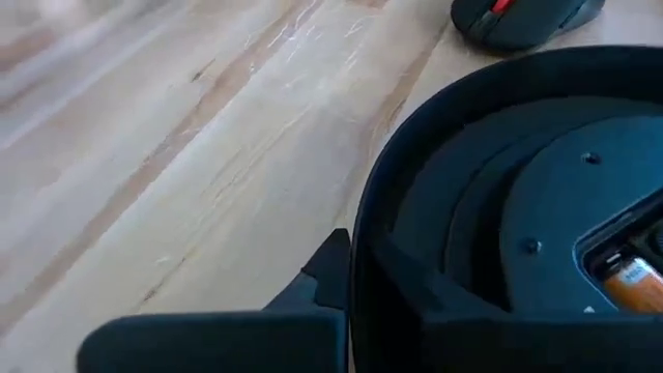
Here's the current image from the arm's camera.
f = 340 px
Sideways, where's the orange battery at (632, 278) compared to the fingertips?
7.2 cm right

